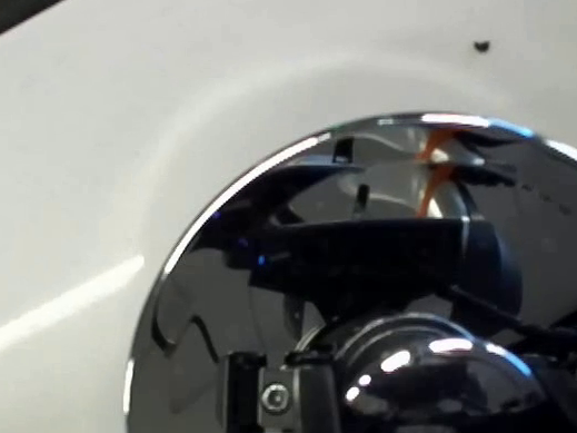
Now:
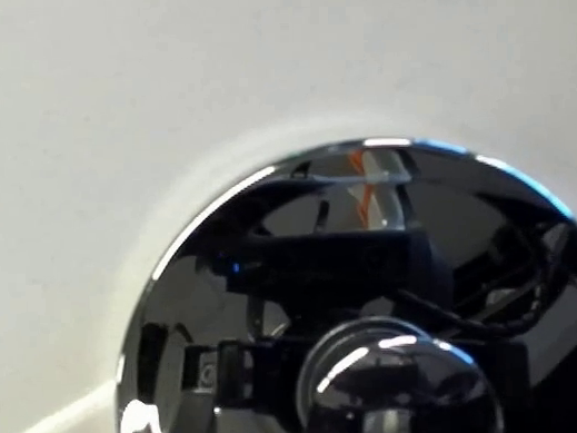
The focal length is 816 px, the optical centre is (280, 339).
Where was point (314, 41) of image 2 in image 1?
[349, 92]
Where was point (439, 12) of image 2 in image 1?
[465, 66]
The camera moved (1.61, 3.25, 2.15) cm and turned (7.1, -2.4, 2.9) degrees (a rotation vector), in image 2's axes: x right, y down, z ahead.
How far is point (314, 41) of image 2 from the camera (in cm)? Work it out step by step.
Match in image 1: (349, 92)
Lens distortion: small
Corrected for the turn = (349, 92) rotated by (-7.1, 2.4, -2.9) degrees = (371, 194)
Shift in y = 194 - 41 = 153 px
Pixels from centre = 194 - 339 = -145 px
Depth = (focal length * move down - pixels from centre * move ahead) / shift = (816 * 3.25 - (-145) * 2.15) / 153 = (2652 - (-311.75)) / 153 = 2963.75 / 153 = 19.4 cm
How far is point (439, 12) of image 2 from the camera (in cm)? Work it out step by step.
Match in image 1: (465, 66)
Lens distortion: small
Corrected for the turn = (465, 66) rotated by (-7.1, 2.4, -2.9) degrees = (483, 163)
Shift in y = 163 - 12 = 151 px
Pixels from centre = 163 - 339 = -176 px
Depth = (focal length * move down - pixels from centre * move ahead) / shift = (816 * 3.25 - (-176) * 2.15) / 151 = (2652 - (-378.4)) / 151 = 3030.4 / 151 = 20.1 cm
